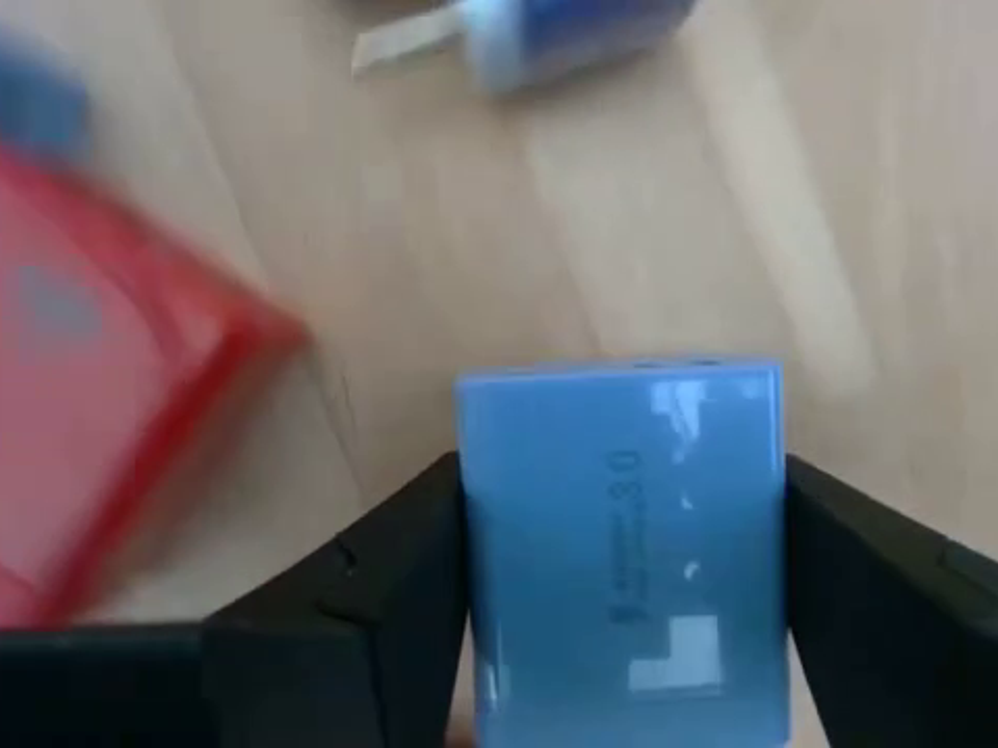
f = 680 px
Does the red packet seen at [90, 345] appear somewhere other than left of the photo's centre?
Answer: No.
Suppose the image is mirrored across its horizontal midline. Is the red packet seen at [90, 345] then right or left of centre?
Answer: Left.
